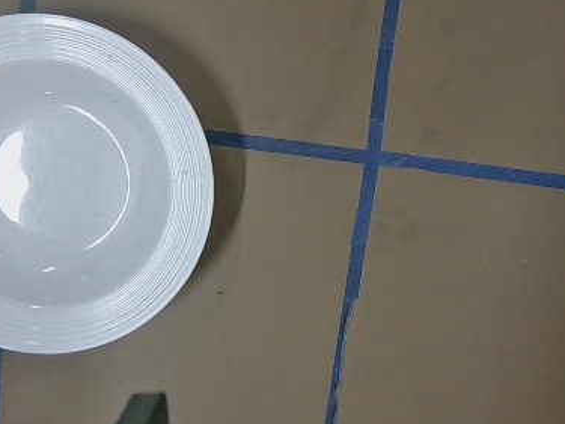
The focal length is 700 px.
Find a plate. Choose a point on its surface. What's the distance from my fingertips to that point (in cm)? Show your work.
Where the fingertips would meet: at (377, 403), depth ≈ 16.0 cm
Plate: at (39, 165), depth ≈ 47.6 cm
Ahead = object depth - fingertip depth = 47.6 - 16.0 = 31.6 cm
Right of the fingertips ≈ -20.6 cm
Down from the fingertips ≈ -4.8 cm
Total distance = √(ahead² + right² + down²) = √(31.6² + (-20.6)² + (-4.8)²) = 38.0 cm
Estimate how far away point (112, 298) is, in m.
0.474
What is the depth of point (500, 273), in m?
0.499
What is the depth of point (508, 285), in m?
0.500
